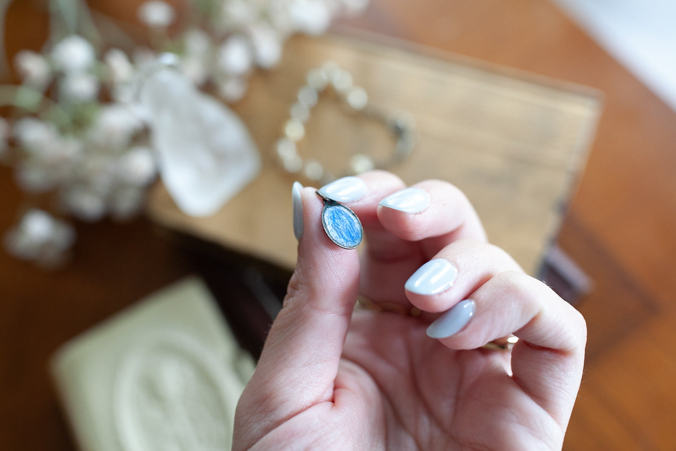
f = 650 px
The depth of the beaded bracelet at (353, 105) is 32.2 centimeters.
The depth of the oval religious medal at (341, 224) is 20.1 centimeters.
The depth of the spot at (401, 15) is 36.9 centimeters.
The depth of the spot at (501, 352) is 21.6 centimeters.
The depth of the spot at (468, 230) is 23.2 centimeters.
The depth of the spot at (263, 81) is 33.2 centimeters.
